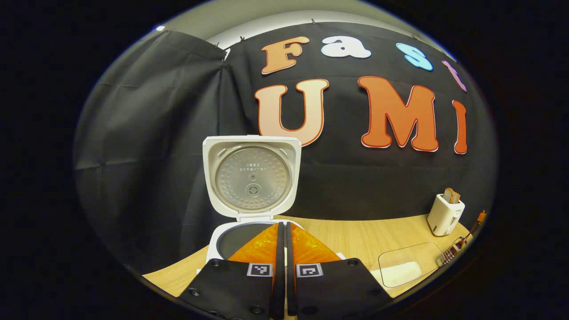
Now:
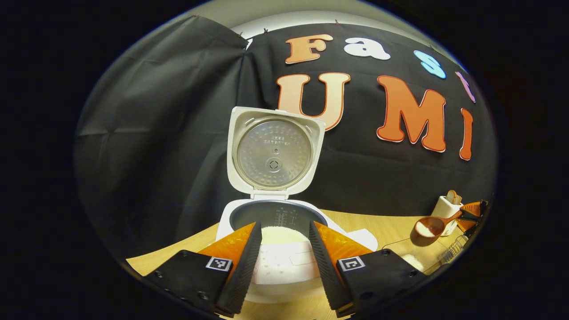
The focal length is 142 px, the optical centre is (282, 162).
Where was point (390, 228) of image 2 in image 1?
[385, 233]
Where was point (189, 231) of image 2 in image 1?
[191, 249]
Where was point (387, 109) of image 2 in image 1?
[371, 113]
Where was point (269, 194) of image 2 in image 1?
[254, 216]
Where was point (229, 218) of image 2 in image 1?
[216, 243]
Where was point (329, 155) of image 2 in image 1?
[314, 169]
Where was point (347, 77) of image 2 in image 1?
[326, 83]
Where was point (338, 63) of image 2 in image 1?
[316, 67]
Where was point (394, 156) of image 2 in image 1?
[383, 163]
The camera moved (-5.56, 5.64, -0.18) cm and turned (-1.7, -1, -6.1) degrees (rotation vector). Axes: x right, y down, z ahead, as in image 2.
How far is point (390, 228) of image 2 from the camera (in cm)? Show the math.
Match in image 1: (385, 233)
Lens distortion: too large to triangulate
Estimated depth ≈ 41.2 cm
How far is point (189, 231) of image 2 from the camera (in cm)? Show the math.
Match in image 1: (191, 249)
Lens distortion: too large to triangulate
Estimated depth ≈ 54.5 cm
